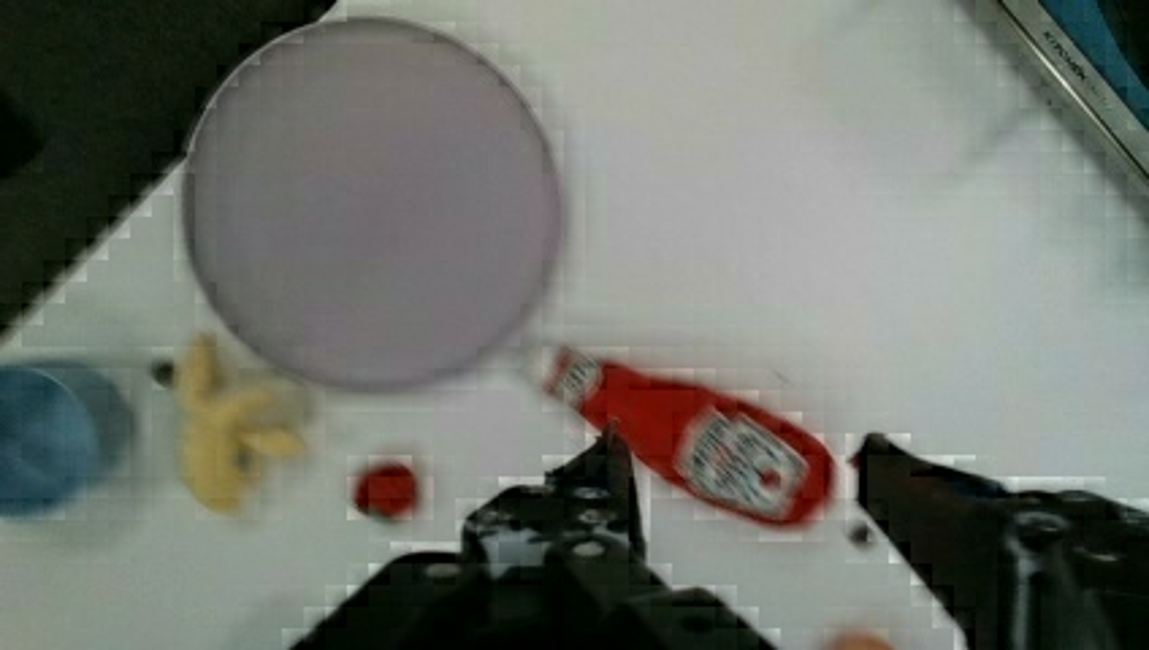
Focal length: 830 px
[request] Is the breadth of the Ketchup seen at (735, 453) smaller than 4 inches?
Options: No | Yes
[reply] Yes
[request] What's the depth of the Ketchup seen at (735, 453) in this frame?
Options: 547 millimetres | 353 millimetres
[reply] 547 millimetres
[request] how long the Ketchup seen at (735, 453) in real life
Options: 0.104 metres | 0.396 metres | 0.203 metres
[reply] 0.203 metres
